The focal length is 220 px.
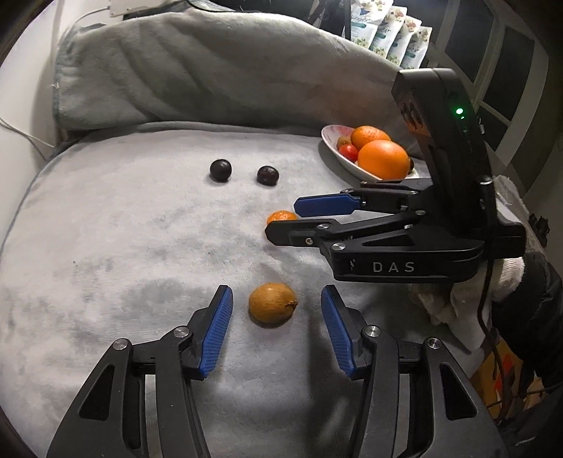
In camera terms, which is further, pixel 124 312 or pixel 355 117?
pixel 355 117

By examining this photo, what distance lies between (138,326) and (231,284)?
0.237 feet

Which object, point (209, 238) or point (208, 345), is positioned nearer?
point (208, 345)

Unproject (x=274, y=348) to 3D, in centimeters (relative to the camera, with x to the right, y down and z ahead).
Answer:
(-0.2, 7.2, 12.3)

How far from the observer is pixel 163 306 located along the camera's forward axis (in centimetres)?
12.3

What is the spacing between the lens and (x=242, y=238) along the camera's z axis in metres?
0.178

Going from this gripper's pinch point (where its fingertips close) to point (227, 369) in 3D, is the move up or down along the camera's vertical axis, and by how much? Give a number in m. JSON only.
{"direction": "down", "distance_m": 0.046}

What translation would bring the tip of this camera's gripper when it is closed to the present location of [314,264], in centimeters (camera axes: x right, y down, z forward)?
(3.1, -1.0, 4.5)

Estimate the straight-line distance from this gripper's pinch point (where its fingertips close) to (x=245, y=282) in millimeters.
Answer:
31

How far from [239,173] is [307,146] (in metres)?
0.137

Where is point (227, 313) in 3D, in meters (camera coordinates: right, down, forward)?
(-0.027, 0.043, 0.110)

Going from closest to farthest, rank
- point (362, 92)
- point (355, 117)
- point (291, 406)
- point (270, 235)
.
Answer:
1. point (291, 406)
2. point (270, 235)
3. point (362, 92)
4. point (355, 117)

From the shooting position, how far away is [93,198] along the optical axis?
0.163 m

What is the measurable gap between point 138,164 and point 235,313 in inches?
8.15

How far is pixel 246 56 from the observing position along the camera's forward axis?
0.709ft

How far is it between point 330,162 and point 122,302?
302mm

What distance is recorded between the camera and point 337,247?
0.100 meters

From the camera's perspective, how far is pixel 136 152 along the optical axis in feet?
0.732

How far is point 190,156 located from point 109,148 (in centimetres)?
13.4

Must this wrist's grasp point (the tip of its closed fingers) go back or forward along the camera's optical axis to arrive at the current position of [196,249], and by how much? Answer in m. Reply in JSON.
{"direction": "forward", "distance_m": 0.030}

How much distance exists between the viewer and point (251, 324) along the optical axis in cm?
13.1

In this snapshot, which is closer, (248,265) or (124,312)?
(124,312)

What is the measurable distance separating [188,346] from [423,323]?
0.190 m

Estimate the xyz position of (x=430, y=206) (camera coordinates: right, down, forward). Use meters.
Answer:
(0.087, -0.016, 0.100)

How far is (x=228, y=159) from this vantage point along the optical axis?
0.817 feet

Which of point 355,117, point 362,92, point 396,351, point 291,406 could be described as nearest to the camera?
point 396,351

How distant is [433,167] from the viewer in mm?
94
